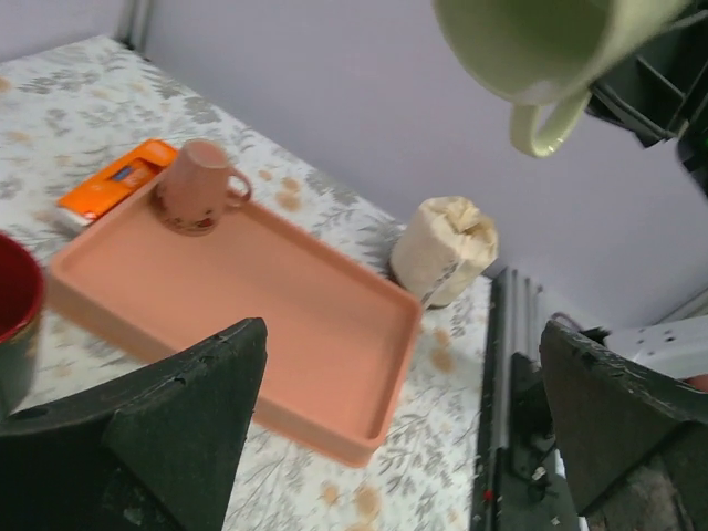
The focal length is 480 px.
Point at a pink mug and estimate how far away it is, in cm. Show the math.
Location: (195, 188)
Edges: (172, 163), (220, 218)
Size in pixels = √((220 − 172)² + (218 − 163)²) = 73 px
Actual size ≈ 7.4 cm
Depth = focal length × actual size ÷ size in pixels = 480 × 7.4 ÷ 73 = 48.7 cm
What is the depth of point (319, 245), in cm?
58.7
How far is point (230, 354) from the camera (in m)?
0.119
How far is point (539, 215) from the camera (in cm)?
81.1
